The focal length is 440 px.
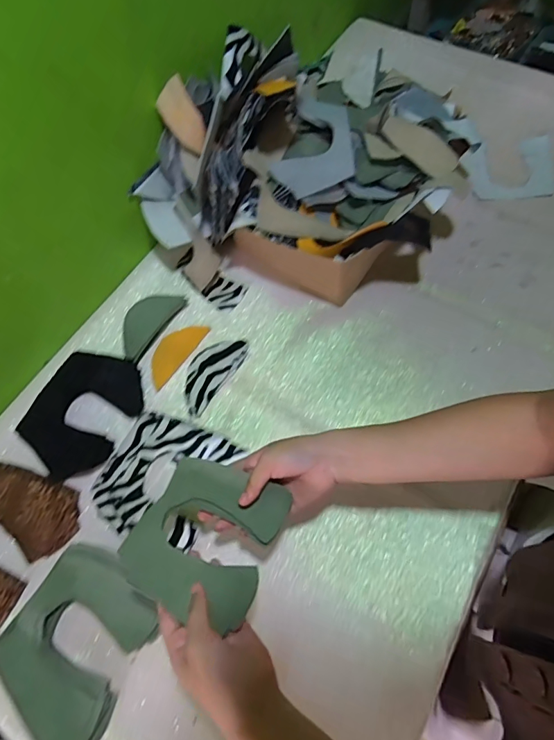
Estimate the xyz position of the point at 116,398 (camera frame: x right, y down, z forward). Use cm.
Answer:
(-21.5, 3.4, 58.9)

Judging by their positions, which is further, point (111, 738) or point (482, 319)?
point (482, 319)

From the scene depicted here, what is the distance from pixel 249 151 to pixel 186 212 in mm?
117

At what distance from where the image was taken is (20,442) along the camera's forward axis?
58.0 centimetres

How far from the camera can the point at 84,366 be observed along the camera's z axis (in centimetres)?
58.9

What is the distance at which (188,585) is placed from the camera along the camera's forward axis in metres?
0.422

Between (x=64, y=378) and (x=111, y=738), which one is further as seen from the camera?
(x=64, y=378)

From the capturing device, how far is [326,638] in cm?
50.3

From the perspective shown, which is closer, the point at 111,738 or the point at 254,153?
the point at 111,738

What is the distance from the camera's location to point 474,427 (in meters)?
0.410

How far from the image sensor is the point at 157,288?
2.133 feet

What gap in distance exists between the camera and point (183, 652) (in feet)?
1.256

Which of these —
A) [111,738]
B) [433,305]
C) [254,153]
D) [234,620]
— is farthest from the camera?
[433,305]

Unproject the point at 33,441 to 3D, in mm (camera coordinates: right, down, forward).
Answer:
(-312, 86, 567)

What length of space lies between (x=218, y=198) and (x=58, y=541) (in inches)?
17.63

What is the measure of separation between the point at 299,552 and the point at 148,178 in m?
0.519

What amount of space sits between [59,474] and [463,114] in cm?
72.7

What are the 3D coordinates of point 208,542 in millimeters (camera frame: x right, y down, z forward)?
(-80, 193, 528)

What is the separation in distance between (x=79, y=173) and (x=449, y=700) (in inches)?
28.91

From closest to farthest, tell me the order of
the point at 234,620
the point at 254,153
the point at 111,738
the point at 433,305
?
the point at 234,620 → the point at 111,738 → the point at 254,153 → the point at 433,305

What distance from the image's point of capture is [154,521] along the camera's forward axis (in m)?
0.450

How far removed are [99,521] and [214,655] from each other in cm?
24.6

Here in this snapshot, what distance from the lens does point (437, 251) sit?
25.18 inches
